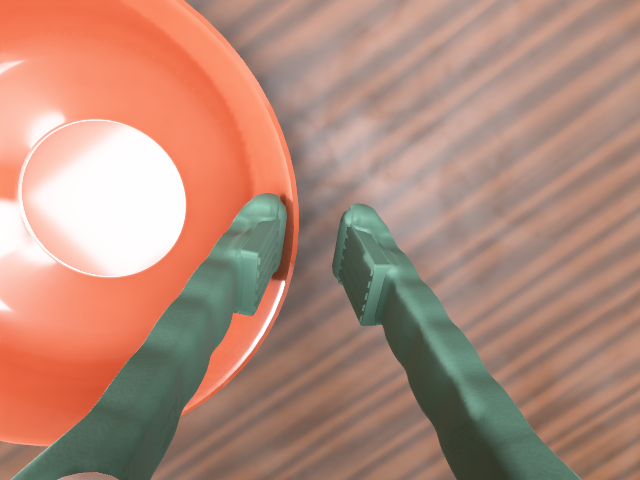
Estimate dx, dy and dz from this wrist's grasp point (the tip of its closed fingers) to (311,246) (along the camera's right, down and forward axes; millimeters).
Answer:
(-1, 5, 57)

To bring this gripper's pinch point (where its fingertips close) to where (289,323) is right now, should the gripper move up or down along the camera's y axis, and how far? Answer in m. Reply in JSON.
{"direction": "down", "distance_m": 0.048}

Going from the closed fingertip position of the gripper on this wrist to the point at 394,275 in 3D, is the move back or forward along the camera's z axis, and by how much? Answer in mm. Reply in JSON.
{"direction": "back", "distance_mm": 37}

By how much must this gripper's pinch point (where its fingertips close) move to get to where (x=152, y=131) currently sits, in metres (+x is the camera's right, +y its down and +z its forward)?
(-0.075, -0.050, 0.030)

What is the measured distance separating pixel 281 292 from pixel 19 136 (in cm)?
14.4

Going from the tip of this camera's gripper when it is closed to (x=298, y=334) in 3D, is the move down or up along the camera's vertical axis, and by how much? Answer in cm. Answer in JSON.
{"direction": "down", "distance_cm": 5.4}

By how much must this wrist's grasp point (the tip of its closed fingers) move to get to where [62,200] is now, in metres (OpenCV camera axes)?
(-0.121, -0.018, 0.035)

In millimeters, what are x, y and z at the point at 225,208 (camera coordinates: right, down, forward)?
(-45, -15, 210)

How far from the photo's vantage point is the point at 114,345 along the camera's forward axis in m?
0.214

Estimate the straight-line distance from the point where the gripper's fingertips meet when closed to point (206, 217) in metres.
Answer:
0.065

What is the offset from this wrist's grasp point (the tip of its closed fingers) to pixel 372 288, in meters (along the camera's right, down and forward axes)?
(0.021, 0.017, -0.034)

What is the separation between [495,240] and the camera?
239 millimetres

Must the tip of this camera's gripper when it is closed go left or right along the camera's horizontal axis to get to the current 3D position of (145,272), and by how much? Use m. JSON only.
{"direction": "left", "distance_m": 0.085}

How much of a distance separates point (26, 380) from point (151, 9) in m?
0.165

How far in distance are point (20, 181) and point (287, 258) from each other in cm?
14.0

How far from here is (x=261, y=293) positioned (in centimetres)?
15.2

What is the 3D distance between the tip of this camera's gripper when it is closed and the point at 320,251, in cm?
5.8

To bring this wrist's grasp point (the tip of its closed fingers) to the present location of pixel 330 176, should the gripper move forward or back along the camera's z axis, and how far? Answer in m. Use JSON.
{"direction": "forward", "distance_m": 0.049}

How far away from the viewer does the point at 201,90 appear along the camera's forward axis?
0.190 m

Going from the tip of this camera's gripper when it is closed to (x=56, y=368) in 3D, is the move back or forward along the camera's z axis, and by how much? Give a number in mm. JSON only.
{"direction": "forward", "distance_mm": 26}
